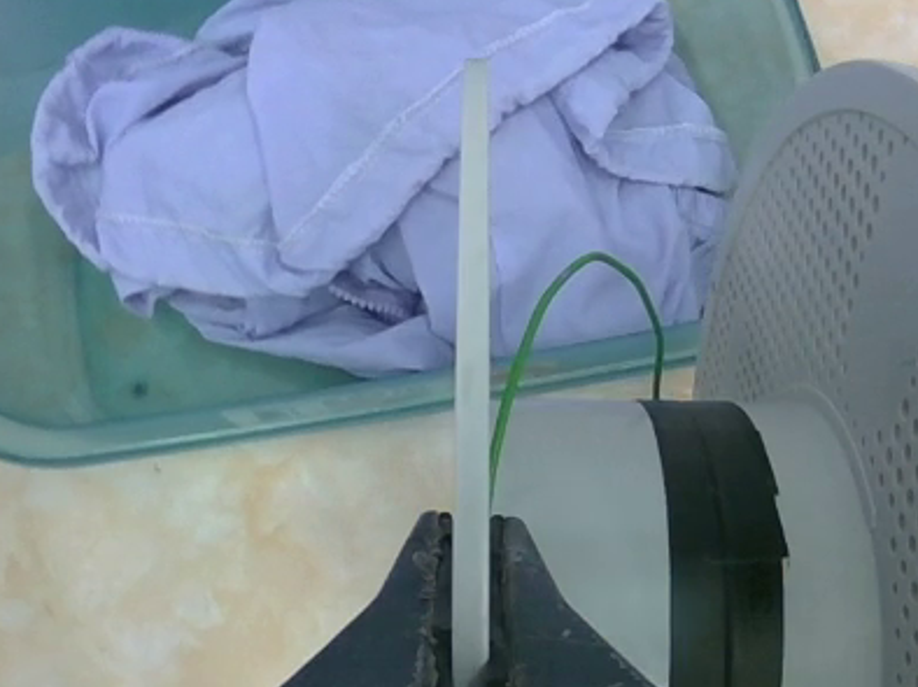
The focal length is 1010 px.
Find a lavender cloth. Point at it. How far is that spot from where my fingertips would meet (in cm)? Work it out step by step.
Where the fingertips would meet: pixel (475, 543), depth ~ 14.9 cm
Lavender cloth: pixel (243, 145), depth ~ 38.8 cm
Ahead = object depth - fingertip depth = 38.8 - 14.9 = 23.9 cm
Right of the fingertips ~ -8.9 cm
Down from the fingertips ~ -12.2 cm
Total distance = sqrt(ahead**2 + right**2 + down**2) = sqrt(23.9**2 + (-8.9)**2 + (-12.2)**2) = 28.3 cm
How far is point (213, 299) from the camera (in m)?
0.432
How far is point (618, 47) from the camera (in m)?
0.418
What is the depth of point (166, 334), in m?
0.458
